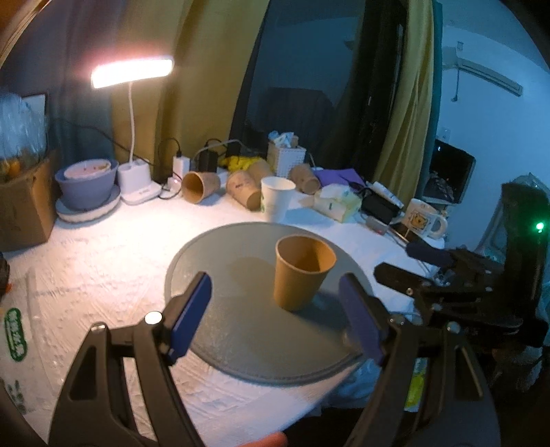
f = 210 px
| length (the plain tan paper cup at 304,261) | 8.9 centimetres |
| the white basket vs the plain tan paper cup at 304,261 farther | The white basket |
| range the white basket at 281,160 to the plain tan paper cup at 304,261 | 42.5 centimetres |
